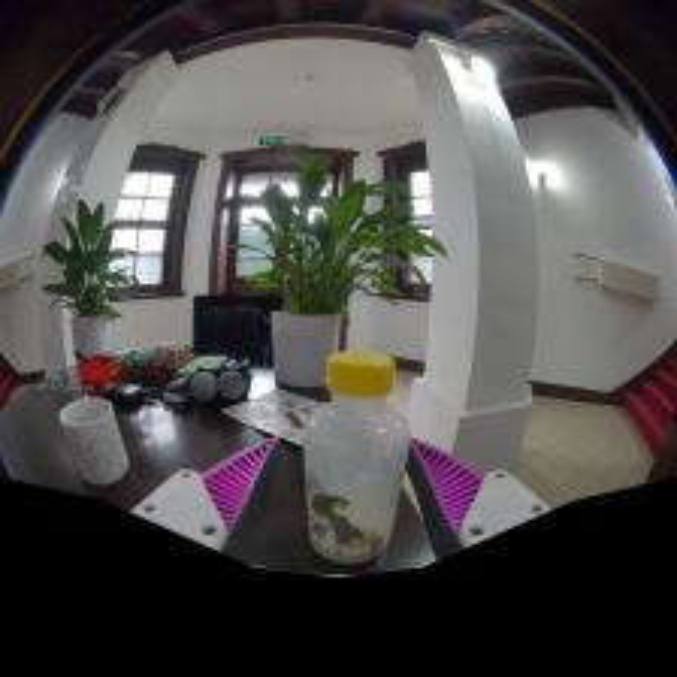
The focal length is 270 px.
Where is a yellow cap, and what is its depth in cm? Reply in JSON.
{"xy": [349, 373], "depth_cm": 14.0}
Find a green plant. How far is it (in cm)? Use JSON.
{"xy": [349, 249], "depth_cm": 57.6}
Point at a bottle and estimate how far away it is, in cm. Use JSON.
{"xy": [355, 448], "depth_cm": 13.2}
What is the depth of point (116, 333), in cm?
224.1
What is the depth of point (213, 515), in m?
0.067
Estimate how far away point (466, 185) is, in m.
0.903
